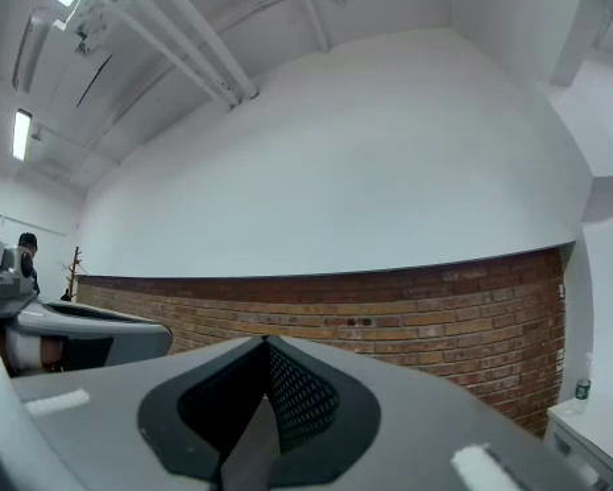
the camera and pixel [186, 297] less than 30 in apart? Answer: No.
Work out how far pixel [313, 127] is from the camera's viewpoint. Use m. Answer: 1.05 m.
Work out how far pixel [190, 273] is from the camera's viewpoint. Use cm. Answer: Pixel [190, 273] sits about 111 cm away.
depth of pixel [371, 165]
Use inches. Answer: 36 in.
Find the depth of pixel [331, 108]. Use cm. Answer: It's about 104 cm away.
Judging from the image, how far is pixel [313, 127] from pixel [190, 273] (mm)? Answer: Roughly 1160 mm.
